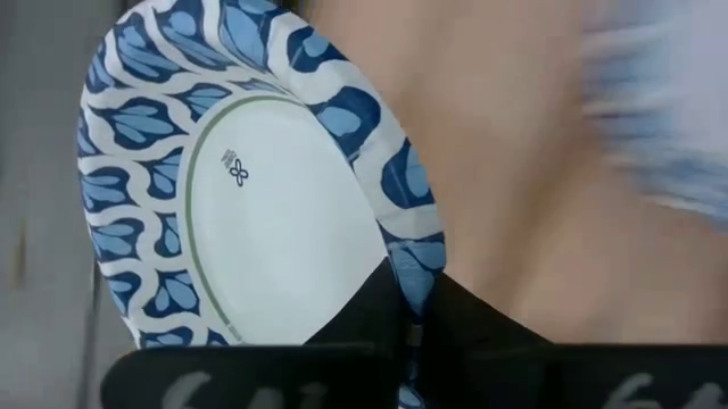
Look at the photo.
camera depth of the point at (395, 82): 0.257 m
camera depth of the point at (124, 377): 0.036 m
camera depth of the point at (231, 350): 0.035 m
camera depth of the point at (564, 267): 0.238 m
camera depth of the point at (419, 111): 0.255 m
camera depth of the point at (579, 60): 0.216 m
